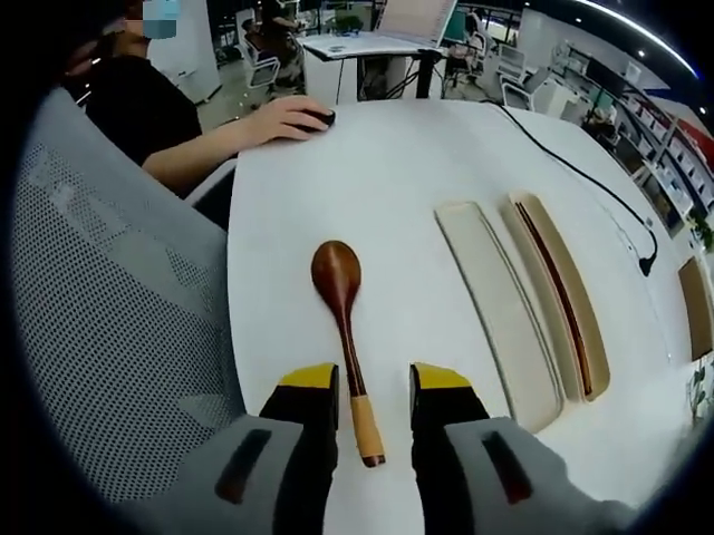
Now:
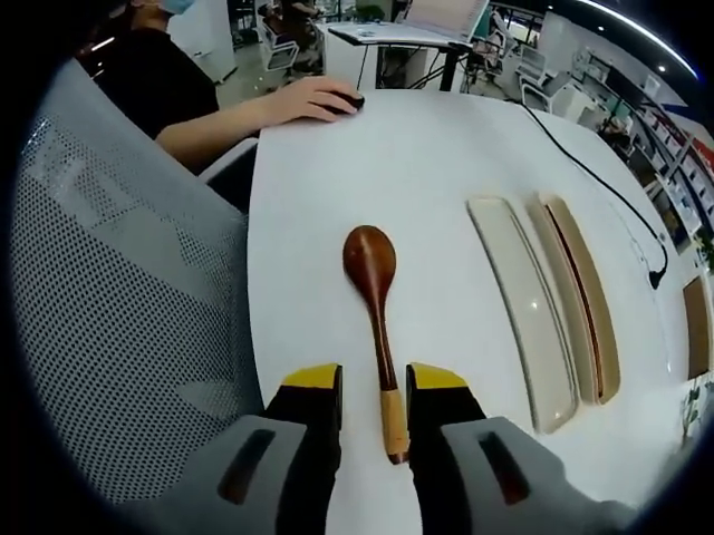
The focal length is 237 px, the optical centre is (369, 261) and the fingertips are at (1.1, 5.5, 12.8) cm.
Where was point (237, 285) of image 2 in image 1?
[222, 301]
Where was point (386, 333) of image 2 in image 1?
[353, 340]
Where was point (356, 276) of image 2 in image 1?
[323, 289]
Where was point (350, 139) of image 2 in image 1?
[322, 156]
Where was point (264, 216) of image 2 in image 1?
[244, 235]
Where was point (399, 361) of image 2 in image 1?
[369, 367]
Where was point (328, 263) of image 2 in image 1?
[298, 277]
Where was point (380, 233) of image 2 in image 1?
[347, 247]
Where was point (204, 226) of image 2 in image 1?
[190, 246]
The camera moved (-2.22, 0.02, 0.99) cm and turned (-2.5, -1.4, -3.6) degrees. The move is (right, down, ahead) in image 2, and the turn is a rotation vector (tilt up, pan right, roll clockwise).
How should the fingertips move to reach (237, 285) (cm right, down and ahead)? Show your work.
Same point in image 1: (222, 301)
Lens distortion: too large to triangulate
Depth ≈ 18.8 cm
Right of the camera ≈ -11.9 cm
Down from the camera ≈ 2.2 cm
Offset = (right, down, depth) − fingertips = (-11.9, 2.2, 18.8) − (1.1, 5.5, 12.8) = (-13.0, -3.3, 6.0) cm
Between the fingers? no
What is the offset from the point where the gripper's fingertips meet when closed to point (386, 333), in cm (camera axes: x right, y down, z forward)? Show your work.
Same point in image 1: (353, 340)
Lens distortion: small
With the camera's turn undone = (353, 340) rotated by (2.5, 1.4, 3.6) degrees = (354, 328)
Disparity in x = 354 − 386 = -32 px
Pixels from centre = 354 − 369 = -15 px
Depth = (focal length × move right − pixels from centre × move ahead) ÷ disparity = (237 × (-2.22) − (-15) × 0.99) ÷ (-32) = (-526.14 − (-14.85)) ÷ (-32) = -511.29 ÷ (-32) = 16.0 cm
Right of the camera ≈ 1.2 cm
Down from the camera ≈ 5.1 cm
Offset = (right, down, depth) − fingertips = (1.2, 5.1, 16.0) − (1.1, 5.5, 12.8) = (0.1, -0.4, 3.2) cm
Between the fingers? no
